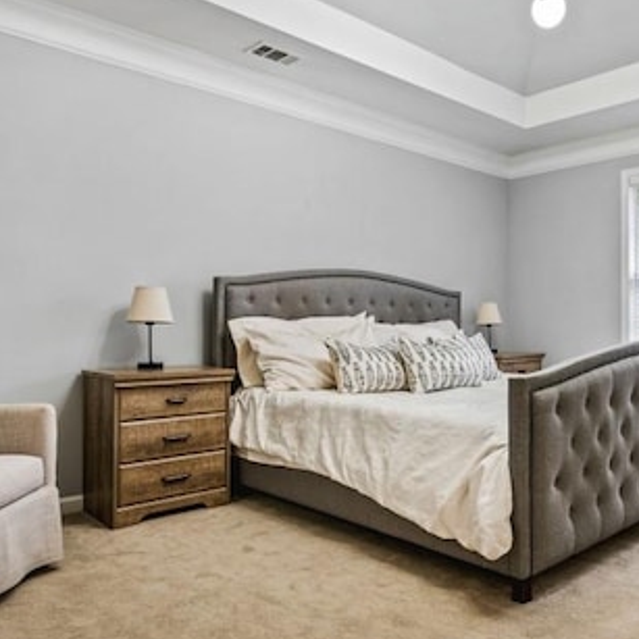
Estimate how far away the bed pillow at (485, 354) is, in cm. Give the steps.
Endpoints: (474, 333), (494, 380)
True size ≈ 30.7 cm
Apparent size = √((494 - 474)² + (380 - 333)²) = 51 px
Focal length ≈ 640 px
Depth = focal length · true size / apparent size = 640 · 30.7 / 51 = 385.3 cm
